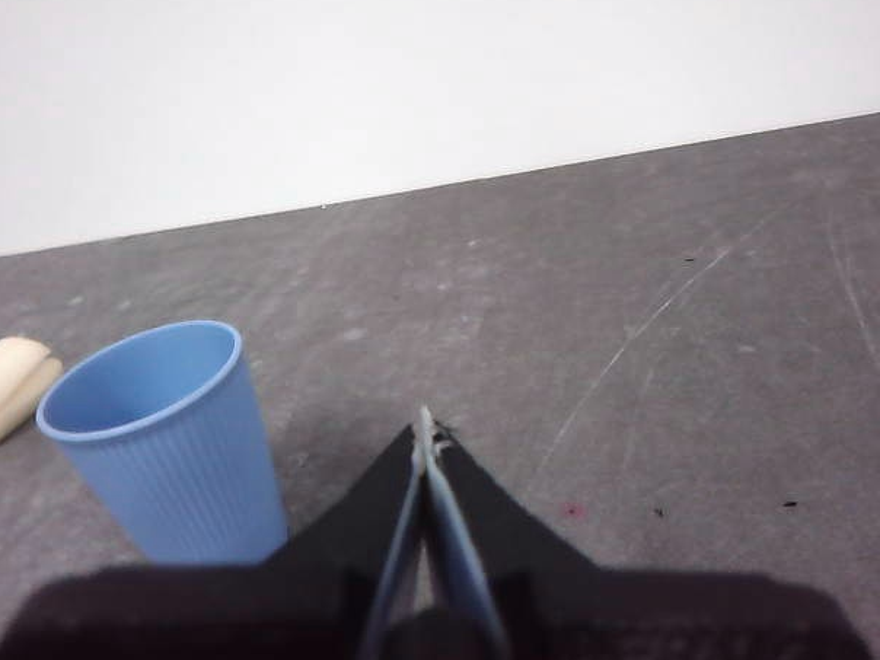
In this image, the blue ribbed cup sits on the gripper's left.
The axial distance from the jaws to the blue ribbed cup is 92 mm.
